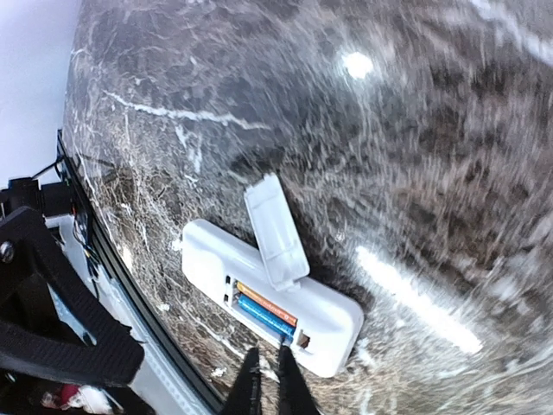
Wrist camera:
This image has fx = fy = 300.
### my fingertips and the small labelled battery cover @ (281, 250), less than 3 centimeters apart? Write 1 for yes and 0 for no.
0

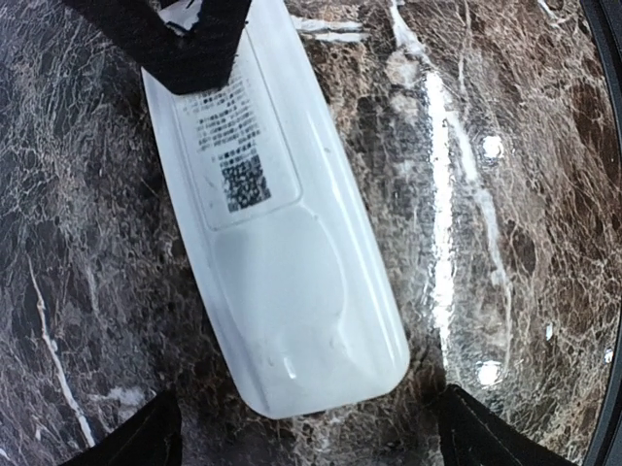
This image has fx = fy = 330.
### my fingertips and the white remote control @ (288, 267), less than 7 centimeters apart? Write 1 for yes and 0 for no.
1

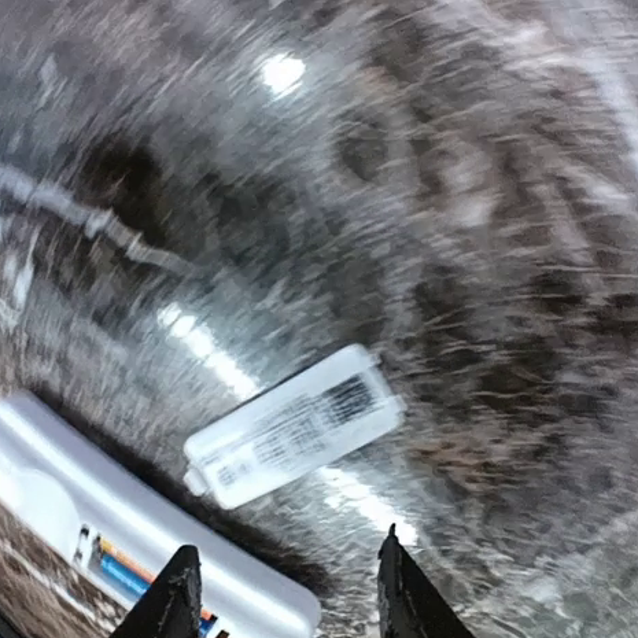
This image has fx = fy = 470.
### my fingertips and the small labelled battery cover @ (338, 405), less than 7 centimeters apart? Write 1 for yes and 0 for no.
1

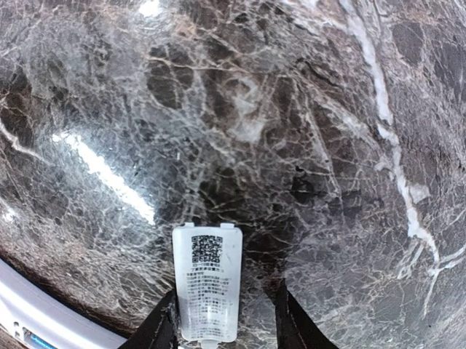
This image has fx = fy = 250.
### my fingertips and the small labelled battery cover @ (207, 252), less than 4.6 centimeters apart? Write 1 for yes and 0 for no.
1

